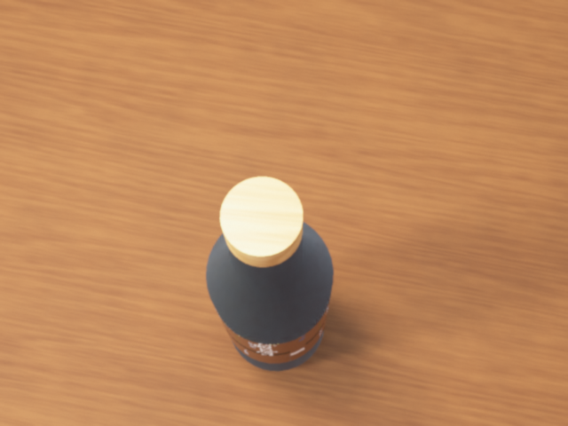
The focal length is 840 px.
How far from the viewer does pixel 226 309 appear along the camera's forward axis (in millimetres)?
378

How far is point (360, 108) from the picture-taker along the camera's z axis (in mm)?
566

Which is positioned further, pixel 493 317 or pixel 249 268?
pixel 493 317

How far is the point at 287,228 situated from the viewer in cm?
30.1

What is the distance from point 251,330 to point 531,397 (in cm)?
21.7

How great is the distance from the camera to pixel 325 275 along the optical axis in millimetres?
380

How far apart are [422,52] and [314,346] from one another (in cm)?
22.3

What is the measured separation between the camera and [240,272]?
13.34 inches

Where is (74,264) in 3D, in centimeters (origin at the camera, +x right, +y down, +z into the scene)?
(-13.4, 3.3, 53.7)

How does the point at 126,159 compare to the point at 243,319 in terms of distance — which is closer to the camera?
the point at 243,319

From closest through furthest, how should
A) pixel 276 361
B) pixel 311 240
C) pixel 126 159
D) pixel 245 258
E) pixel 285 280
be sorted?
1. pixel 245 258
2. pixel 285 280
3. pixel 311 240
4. pixel 276 361
5. pixel 126 159

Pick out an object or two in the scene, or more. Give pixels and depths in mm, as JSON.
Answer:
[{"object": "bottle", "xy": [270, 276], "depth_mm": 331}]

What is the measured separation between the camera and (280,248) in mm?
299

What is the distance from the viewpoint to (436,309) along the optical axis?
525 mm

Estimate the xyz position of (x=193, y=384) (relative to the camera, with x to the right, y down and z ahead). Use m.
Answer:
(-0.055, 0.105, 0.513)

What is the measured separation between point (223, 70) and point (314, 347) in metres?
0.205

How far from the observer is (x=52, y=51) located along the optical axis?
1.910ft

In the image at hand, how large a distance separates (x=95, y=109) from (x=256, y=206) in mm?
298
